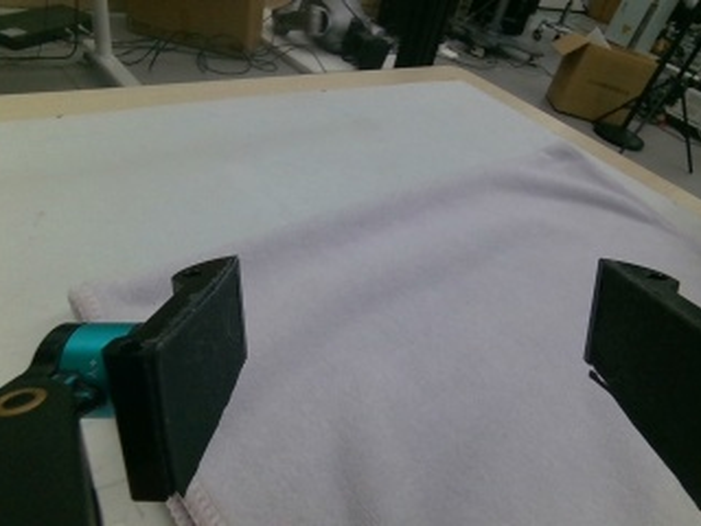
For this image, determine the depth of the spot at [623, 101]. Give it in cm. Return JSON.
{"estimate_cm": 243.1}
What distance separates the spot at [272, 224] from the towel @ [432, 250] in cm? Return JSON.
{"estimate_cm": 9.0}
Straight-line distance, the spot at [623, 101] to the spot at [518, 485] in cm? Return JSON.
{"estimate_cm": 280.5}
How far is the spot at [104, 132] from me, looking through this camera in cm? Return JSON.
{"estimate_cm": 28.7}
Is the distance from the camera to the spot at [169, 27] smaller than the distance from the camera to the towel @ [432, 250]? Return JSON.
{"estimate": false}
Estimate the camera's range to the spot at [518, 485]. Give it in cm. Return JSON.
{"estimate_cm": 17.1}
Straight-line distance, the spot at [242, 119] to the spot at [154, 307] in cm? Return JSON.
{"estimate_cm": 18.4}
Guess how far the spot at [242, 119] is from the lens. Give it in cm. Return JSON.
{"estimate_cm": 33.7}
